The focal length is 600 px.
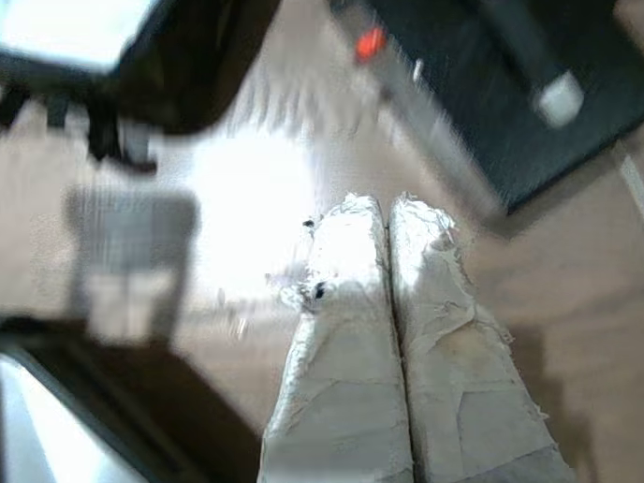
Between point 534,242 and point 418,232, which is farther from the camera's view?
point 534,242

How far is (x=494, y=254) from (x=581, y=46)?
0.739 ft

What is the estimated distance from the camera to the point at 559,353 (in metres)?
0.624

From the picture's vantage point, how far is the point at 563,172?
1.578 feet

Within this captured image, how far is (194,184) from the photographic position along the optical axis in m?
0.650

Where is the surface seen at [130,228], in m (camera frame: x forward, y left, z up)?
(0.652, 0.206, 0.014)

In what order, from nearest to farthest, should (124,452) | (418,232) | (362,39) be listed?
(418,232), (124,452), (362,39)

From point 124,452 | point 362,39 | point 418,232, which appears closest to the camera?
point 418,232

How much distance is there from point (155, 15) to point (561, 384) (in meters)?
0.525

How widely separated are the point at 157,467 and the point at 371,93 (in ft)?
1.394

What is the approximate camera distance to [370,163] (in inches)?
25.25

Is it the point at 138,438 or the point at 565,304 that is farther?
the point at 565,304

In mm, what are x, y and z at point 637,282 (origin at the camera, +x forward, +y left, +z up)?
(618, -329, -42)

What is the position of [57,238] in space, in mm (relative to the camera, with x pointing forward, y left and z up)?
(654, 286, 3)

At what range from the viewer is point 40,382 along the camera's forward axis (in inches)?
14.98

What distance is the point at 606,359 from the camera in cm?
62.1

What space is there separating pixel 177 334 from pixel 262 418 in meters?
0.128

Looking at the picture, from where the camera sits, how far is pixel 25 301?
2.142 feet

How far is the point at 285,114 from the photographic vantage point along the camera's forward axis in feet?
2.129

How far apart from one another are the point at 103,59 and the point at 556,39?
0.453 m

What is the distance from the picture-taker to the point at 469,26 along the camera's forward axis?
49.1cm

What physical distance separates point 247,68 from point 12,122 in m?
0.262

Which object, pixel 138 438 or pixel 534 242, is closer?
pixel 138 438
